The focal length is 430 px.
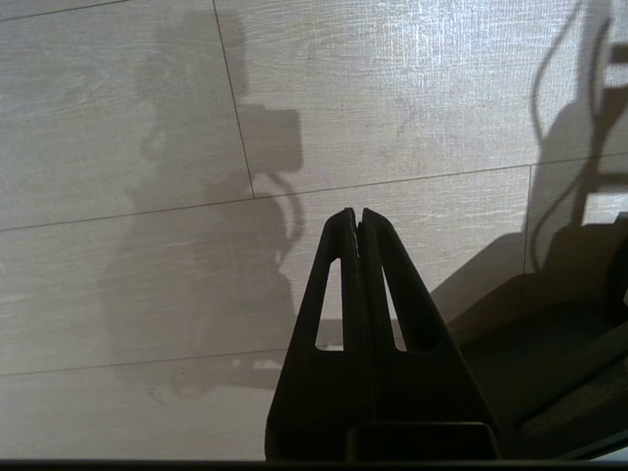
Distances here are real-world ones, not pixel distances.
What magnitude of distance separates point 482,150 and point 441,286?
0.157m

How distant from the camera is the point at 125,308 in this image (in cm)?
51.0

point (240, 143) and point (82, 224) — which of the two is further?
point (82, 224)

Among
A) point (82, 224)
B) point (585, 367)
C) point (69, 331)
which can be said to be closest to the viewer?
point (585, 367)

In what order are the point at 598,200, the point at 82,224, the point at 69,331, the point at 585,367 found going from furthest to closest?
the point at 69,331
the point at 82,224
the point at 598,200
the point at 585,367

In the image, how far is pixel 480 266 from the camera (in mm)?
471

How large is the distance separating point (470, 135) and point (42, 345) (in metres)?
0.564

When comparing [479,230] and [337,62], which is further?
[479,230]

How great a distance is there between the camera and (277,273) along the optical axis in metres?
0.482

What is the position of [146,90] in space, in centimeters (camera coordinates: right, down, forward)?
(-15.9, -13.8, 40.7)

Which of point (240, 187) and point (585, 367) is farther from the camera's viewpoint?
point (240, 187)

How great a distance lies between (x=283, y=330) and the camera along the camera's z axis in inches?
20.22

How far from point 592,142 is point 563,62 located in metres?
0.086

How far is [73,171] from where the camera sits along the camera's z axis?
443 millimetres

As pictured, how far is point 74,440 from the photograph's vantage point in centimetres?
60.7

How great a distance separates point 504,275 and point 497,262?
0.064 feet

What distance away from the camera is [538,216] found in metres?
0.445

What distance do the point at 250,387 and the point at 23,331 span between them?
0.957 ft

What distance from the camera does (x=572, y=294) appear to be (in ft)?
1.578

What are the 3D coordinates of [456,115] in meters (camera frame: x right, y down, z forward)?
(0.138, -0.116, 0.406)

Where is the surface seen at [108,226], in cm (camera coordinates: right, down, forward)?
(-22.4, -1.0, 46.7)

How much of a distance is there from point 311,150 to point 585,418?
31.3 centimetres

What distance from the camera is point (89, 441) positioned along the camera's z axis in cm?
60.8
